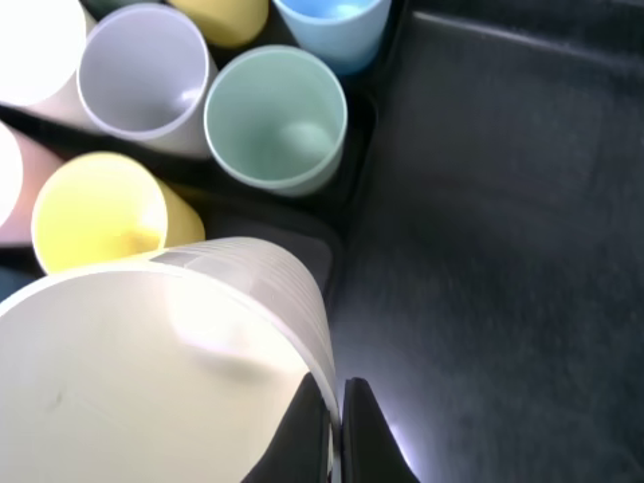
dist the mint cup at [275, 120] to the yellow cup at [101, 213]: 4.7 in
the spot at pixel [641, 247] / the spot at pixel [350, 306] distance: 8.0 in
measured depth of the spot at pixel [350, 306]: 12.1 in
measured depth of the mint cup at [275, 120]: 11.2 in
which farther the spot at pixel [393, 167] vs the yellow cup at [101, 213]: the spot at pixel [393, 167]
